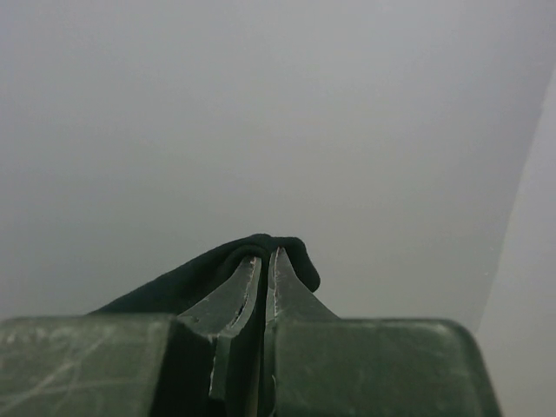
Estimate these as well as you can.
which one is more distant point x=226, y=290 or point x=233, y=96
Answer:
Farther: point x=233, y=96
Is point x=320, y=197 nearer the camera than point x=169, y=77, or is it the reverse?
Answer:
Point x=169, y=77 is closer to the camera.
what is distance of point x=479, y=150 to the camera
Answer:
Approximately 16.2 inches.
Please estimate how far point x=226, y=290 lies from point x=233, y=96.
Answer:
The distance is about 12.1 inches.
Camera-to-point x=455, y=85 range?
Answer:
It's roughly 14.9 inches from the lens.
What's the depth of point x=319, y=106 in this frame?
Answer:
14.8 inches, roughly.
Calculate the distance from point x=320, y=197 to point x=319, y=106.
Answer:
Around 4.3 inches, point to point.
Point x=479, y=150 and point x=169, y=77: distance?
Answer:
Best guess: 14.4 inches.
